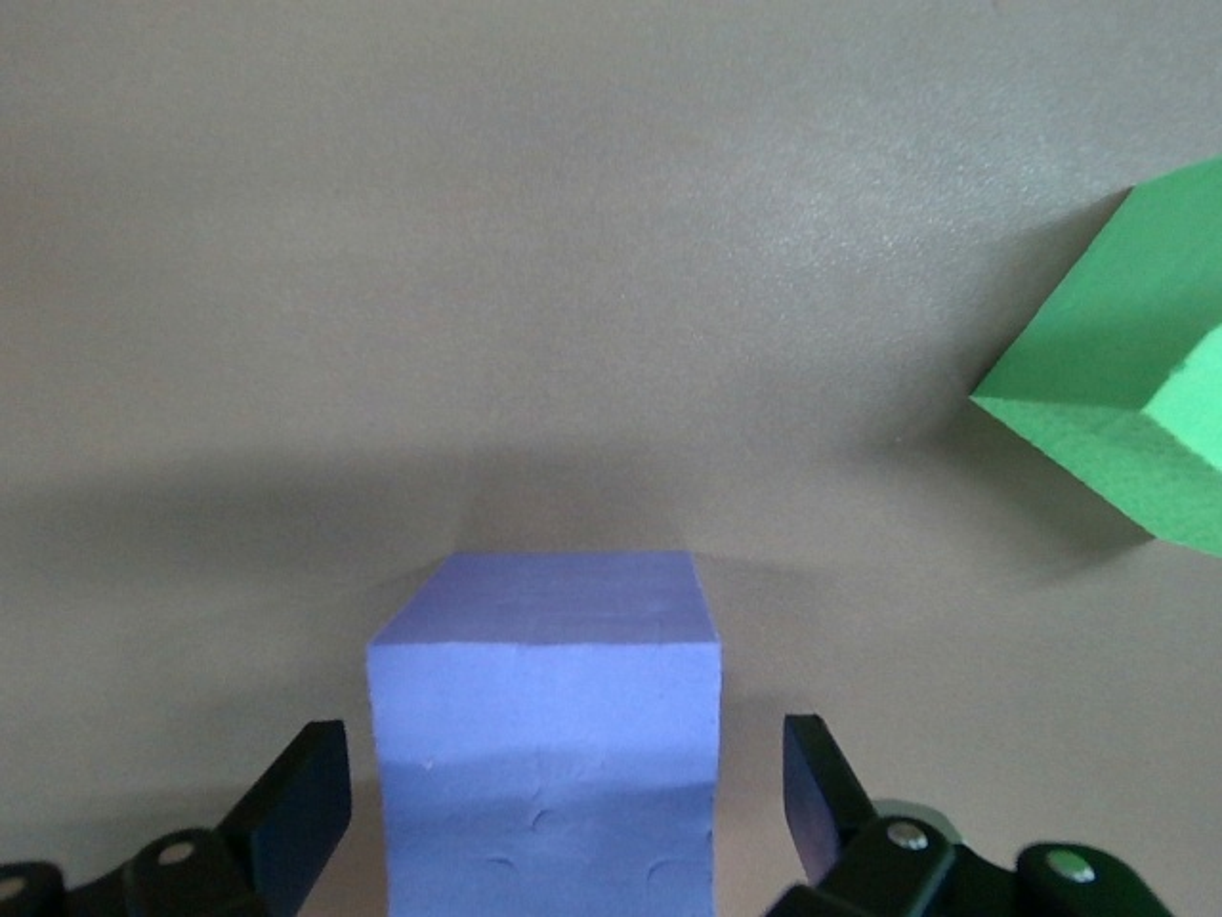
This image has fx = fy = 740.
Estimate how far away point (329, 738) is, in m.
0.140
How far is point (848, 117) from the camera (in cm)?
16.8
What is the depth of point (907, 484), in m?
0.179
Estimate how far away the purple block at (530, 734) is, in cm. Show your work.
True size ≈ 5.7 cm
Endpoints: (375, 734), (716, 734)
Apparent size = 716 - 375 = 341 px
Depth = focal length * true size / apparent size = 740 * 5.7 / 341 = 12.4 cm
